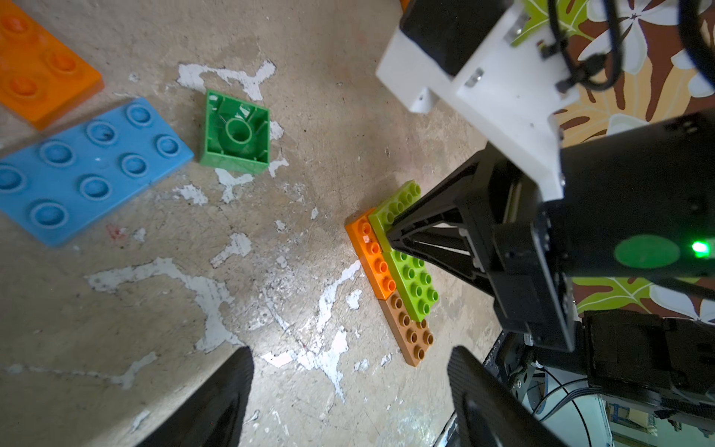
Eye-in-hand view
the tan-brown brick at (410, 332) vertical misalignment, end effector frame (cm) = 8.5 down
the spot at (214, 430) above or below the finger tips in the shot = below
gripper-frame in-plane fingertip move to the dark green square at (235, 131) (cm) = 6.4 to the left and 6.7 up
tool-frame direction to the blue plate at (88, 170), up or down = up
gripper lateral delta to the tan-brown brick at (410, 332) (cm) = 4.7 to the right
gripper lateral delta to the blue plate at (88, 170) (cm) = 11.0 to the left
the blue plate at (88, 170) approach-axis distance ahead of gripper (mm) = 39
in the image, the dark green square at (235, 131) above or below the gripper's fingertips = above
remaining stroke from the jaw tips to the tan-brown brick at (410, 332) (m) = 0.085
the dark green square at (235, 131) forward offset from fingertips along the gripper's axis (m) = 0.079
